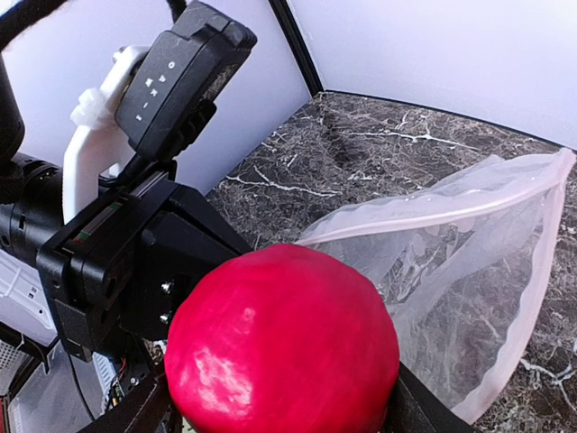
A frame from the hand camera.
Prompt: For the open bag at (469, 299) and the pepper at (284, 346), which is farther from the camera? Tell me briefly.
Response: It would be the open bag.

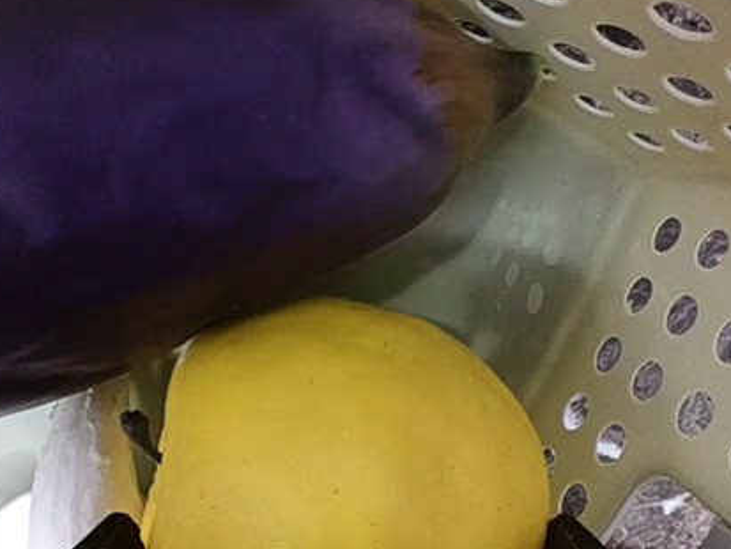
Prompt: For the yellow pepper at (349, 500) and the basket wall at (708, 261), which is farther from the camera? Tell me briefly.
Response: It would be the basket wall.

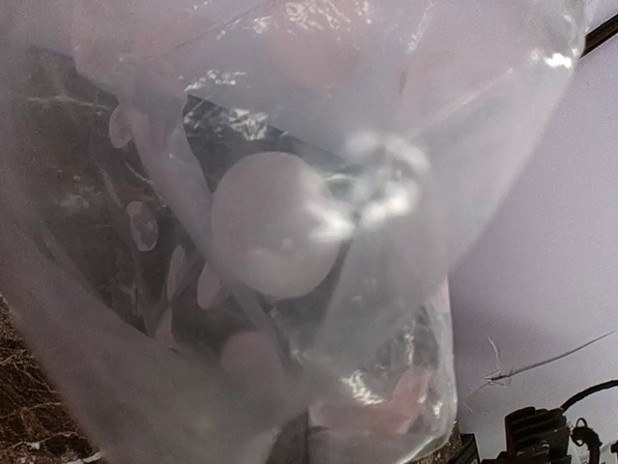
Prompt: For the surface at (482, 261) and the surface at (106, 289), which is farther from the camera? Tell me briefly.
Response: It would be the surface at (482, 261).

